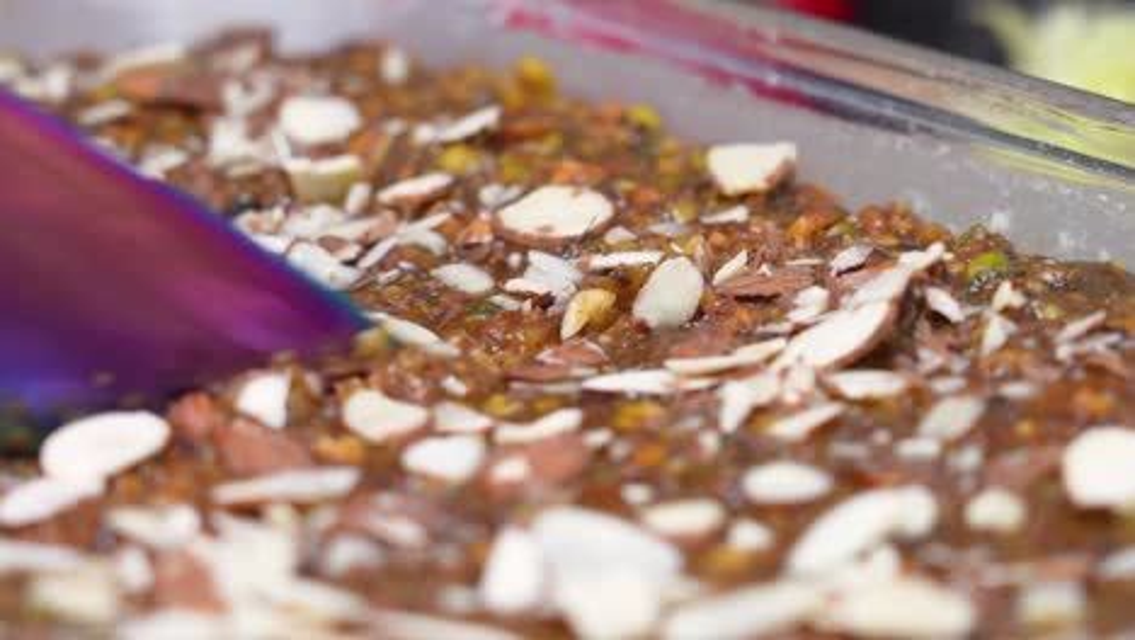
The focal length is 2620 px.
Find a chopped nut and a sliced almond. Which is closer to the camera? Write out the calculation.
Chopped nut: pixel (103, 444), depth ≈ 31.1 cm
Sliced almond: pixel (862, 527), depth ≈ 28.2 cm
Depths: 28.2 < 31.1
Answer: sliced almond
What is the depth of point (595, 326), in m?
0.344
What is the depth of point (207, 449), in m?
0.309
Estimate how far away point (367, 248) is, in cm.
37.5
